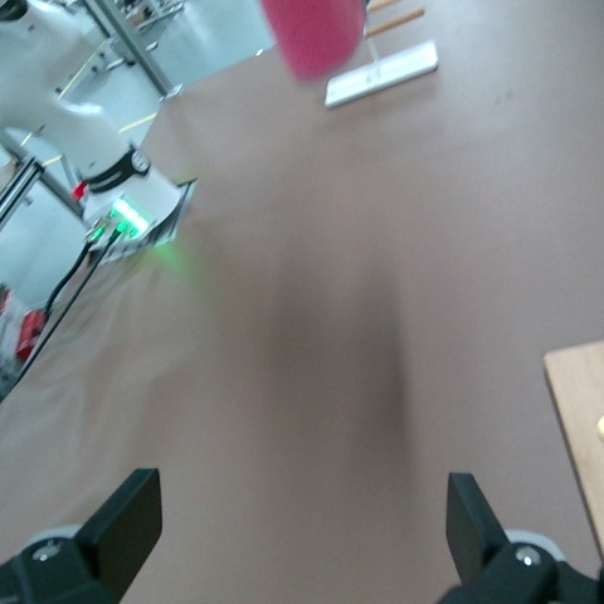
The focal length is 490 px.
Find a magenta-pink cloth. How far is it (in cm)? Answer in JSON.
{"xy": [317, 32], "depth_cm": 31.0}
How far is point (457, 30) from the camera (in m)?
1.000
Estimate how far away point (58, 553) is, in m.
0.104
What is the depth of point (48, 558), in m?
0.102
